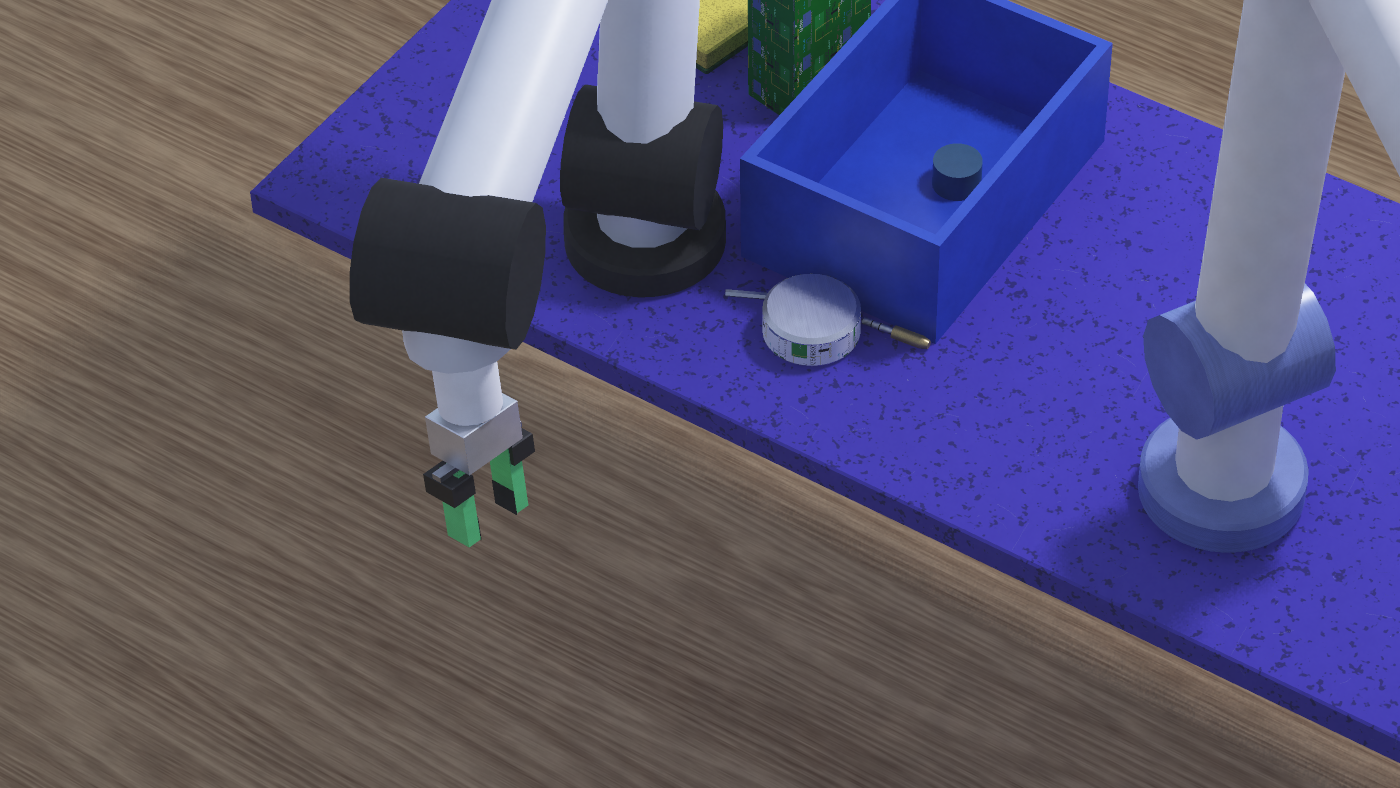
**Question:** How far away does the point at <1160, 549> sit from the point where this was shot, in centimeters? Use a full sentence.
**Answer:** By my estimate, the point at <1160, 549> is 315cm from the camera.

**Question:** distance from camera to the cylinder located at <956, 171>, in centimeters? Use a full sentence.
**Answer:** The z-distance from the camera to the cylinder located at <956, 171> is 341cm.

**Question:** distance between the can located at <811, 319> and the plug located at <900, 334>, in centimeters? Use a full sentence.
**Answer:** In the real scene, the can located at <811, 319> and the plug located at <900, 334> are separated by 8cm, point to point.

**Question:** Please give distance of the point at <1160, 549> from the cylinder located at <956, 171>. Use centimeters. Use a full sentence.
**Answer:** The cylinder located at <956, 171> lies at a distance from the point at <1160, 549> of about 44cm.

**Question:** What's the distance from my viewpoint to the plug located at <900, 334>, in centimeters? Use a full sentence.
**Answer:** The estimated depth of the plug located at <900, 334> from the camera is 330cm.

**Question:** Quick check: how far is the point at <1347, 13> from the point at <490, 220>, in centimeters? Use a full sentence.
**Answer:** The segment joining the point at <1347, 13> and the point at <490, 220> has a length of 63cm.

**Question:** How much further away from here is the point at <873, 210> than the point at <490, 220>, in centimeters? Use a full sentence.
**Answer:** Relative to the point at <490, 220>, the point at <873, 210> is further back by 48cm.

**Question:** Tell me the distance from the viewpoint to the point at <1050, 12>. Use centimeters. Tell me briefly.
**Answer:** The point at <1050, 12> sits 464cm from the camera.

